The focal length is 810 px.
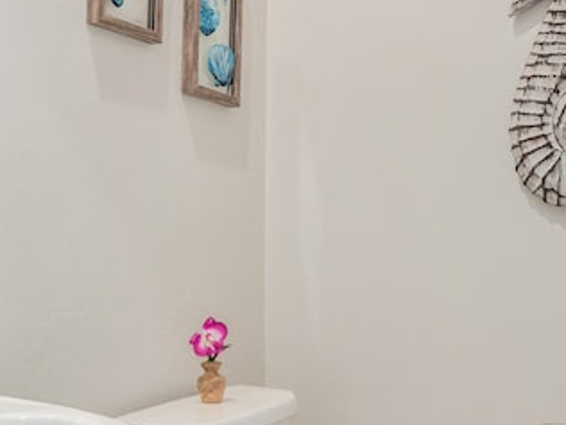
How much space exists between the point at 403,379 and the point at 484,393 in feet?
0.65

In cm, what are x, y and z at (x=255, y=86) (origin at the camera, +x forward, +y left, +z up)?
(213, 7, 33)

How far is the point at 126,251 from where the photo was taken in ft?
5.44

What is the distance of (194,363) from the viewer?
1.85 metres

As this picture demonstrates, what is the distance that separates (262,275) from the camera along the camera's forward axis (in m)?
2.13

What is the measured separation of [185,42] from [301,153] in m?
0.45

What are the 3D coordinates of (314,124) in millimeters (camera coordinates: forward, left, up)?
(2098, -81, 226)

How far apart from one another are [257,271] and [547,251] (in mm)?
731

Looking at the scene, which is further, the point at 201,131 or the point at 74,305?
the point at 201,131

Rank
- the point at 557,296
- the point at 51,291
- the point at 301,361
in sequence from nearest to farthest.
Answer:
the point at 51,291 → the point at 557,296 → the point at 301,361

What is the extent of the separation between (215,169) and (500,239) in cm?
69

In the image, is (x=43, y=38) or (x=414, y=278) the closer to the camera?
(x=43, y=38)

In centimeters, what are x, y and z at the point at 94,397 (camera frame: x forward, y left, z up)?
(157, 37, -36)

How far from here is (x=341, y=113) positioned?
6.76ft

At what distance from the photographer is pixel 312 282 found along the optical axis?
2078mm

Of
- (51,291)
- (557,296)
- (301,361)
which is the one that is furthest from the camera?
(301,361)

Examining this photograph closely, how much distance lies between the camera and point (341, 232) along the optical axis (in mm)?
2044

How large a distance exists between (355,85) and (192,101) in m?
0.43

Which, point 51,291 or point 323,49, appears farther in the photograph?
point 323,49

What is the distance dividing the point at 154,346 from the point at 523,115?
0.94 m

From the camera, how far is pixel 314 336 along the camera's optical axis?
207 centimetres

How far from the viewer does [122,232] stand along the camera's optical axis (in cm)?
165

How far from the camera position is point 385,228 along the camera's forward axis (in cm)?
198
